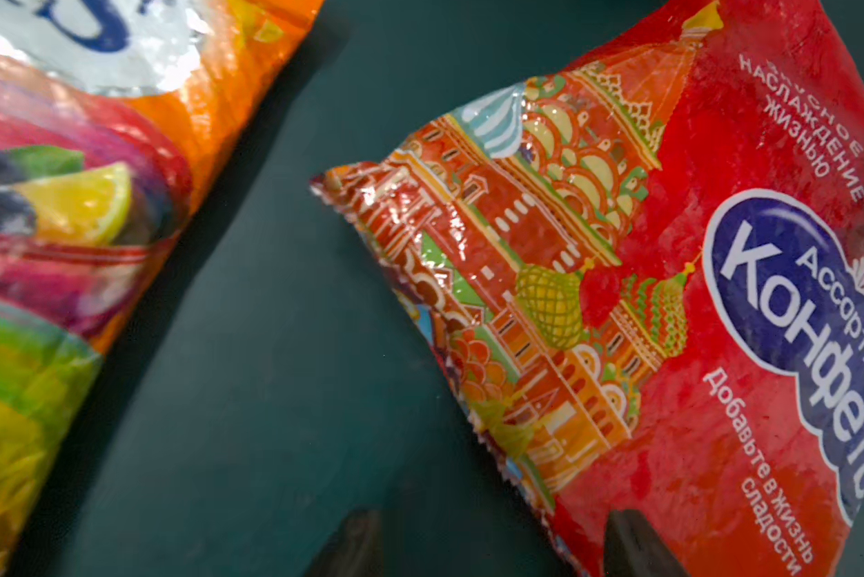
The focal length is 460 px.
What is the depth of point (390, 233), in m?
0.12
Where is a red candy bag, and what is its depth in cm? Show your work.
Pixel: (647, 238)
Edges: (555, 75), (832, 573)
Size in pixels = √((832 - 555)² + (573 - 75)²) = 570 px
Real size ≈ 18.4 cm
Depth = focal length × real size / size in pixels = 460 × 18.4 / 570 = 14.8 cm
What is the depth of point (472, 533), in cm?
15.1
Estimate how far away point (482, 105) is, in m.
0.14
